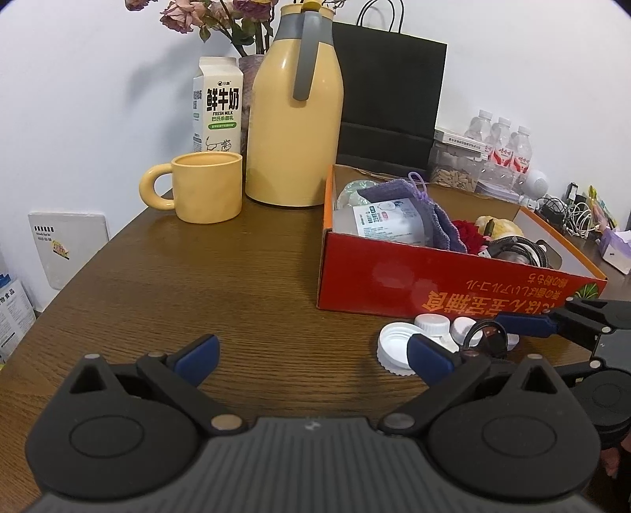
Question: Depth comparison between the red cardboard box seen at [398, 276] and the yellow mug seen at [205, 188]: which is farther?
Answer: the yellow mug

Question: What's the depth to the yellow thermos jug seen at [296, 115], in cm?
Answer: about 35.5 centimeters

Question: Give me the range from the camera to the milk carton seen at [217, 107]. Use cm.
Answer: about 42.3 centimeters

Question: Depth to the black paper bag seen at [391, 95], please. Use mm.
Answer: about 466 millimeters

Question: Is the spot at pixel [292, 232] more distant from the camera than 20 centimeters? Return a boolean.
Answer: true

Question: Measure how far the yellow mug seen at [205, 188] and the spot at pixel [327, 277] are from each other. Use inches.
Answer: about 8.1 inches

